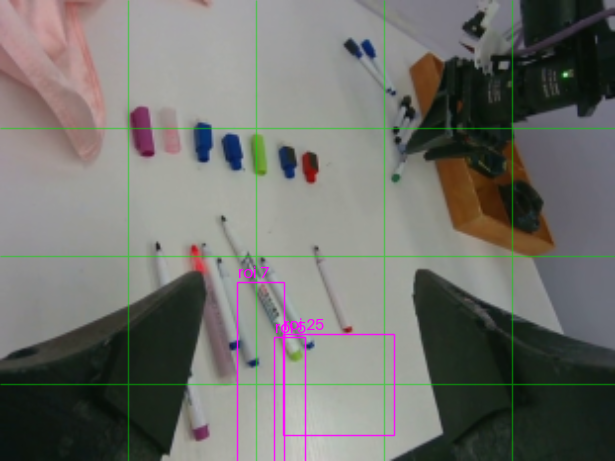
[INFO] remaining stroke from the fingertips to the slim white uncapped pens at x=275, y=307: 0.066 m.
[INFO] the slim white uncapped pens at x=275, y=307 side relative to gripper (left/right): Left.
